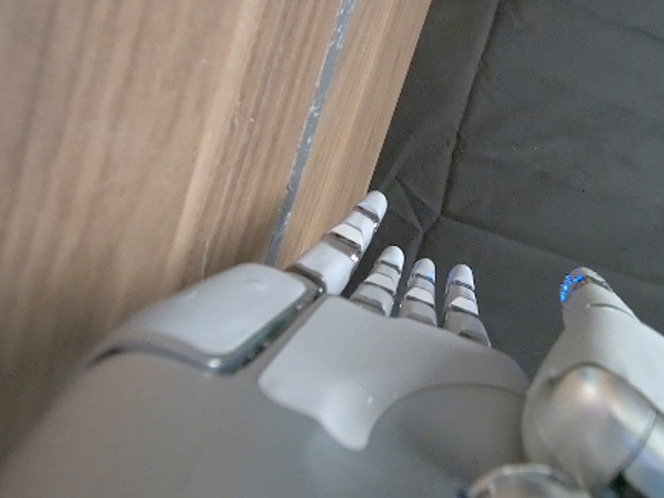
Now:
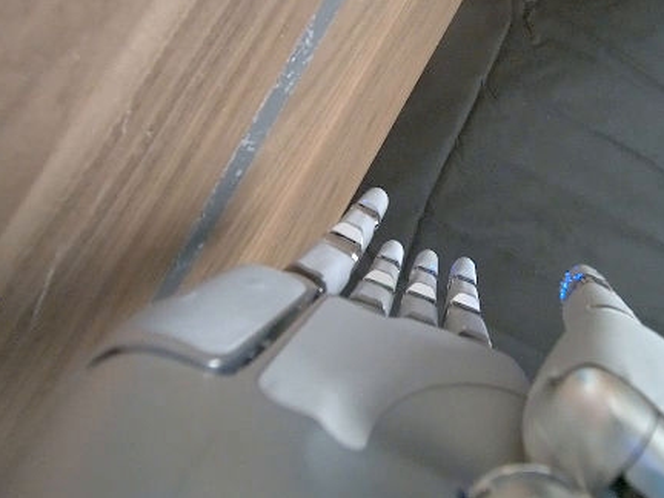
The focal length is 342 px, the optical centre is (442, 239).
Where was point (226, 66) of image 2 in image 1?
[297, 36]
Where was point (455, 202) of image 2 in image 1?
[486, 129]
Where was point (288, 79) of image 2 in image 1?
[338, 33]
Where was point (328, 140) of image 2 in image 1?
[366, 89]
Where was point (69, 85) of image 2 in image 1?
[202, 90]
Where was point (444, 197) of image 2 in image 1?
[475, 126]
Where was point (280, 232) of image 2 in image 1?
[336, 190]
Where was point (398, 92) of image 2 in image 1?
[416, 20]
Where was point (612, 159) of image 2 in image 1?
[647, 54]
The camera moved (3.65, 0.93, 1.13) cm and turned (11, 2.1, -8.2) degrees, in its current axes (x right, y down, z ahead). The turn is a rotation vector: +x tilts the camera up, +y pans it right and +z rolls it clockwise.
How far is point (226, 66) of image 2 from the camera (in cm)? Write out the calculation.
Same point in image 1: (297, 36)
Lens distortion: small, but non-square pixels can throw off triangulation
Depth by eye ≈ 15.3 cm
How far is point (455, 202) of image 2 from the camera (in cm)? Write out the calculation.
Same point in image 1: (486, 129)
Lens distortion: small, but non-square pixels can throw off triangulation
Depth by eye ≈ 46.7 cm
